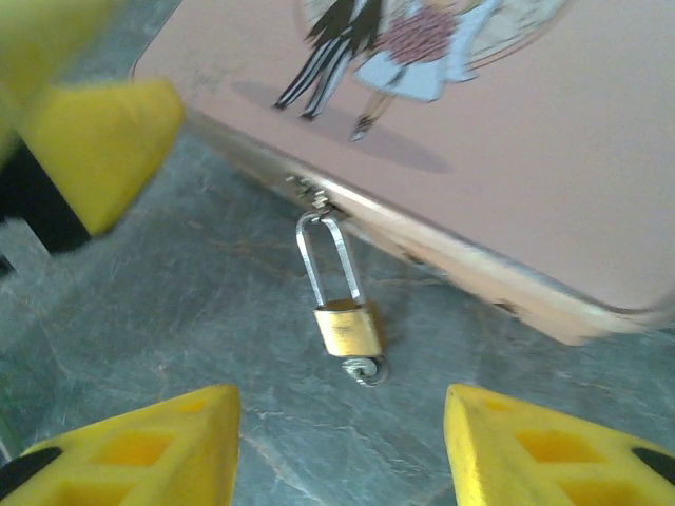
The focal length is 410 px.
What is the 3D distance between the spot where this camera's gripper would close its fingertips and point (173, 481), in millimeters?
43

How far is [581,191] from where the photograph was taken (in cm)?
12.1

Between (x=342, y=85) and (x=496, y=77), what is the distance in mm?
57

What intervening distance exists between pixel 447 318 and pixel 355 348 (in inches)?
1.90

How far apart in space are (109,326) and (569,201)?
273 millimetres

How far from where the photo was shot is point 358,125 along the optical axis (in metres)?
0.152

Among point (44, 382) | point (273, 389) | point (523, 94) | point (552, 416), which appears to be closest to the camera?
point (552, 416)

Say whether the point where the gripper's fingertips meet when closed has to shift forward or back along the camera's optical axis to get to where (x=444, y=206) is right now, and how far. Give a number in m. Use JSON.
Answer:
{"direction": "forward", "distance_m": 0.039}

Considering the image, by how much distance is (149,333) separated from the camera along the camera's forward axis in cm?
25.7

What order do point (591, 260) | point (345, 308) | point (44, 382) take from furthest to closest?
point (44, 382)
point (345, 308)
point (591, 260)

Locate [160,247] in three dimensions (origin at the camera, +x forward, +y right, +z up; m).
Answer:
(0.276, -0.121, 0.002)

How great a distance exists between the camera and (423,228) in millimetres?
134

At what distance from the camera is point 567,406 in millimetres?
177

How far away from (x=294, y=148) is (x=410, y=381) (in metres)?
0.122

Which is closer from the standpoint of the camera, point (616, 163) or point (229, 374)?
point (616, 163)

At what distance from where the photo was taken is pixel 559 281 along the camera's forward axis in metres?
0.115

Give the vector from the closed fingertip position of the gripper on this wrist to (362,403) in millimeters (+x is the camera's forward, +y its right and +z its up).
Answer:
(111, 10, -41)

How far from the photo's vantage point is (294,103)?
0.165 m

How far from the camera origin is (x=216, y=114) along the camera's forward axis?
0.177 metres

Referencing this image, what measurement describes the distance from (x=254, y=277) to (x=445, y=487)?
0.147 metres

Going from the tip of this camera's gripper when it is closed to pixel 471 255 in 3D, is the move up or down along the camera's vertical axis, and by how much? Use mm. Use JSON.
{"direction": "up", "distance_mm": 33}

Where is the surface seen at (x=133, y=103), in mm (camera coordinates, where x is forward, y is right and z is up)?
(156, -80, 56)

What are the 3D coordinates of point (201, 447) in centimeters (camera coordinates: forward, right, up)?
(6.9, -2.4, -3.3)

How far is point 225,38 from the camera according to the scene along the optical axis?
0.625 ft

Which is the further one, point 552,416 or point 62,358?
point 62,358

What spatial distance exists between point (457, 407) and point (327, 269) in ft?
0.504

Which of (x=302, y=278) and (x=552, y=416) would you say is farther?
(x=302, y=278)
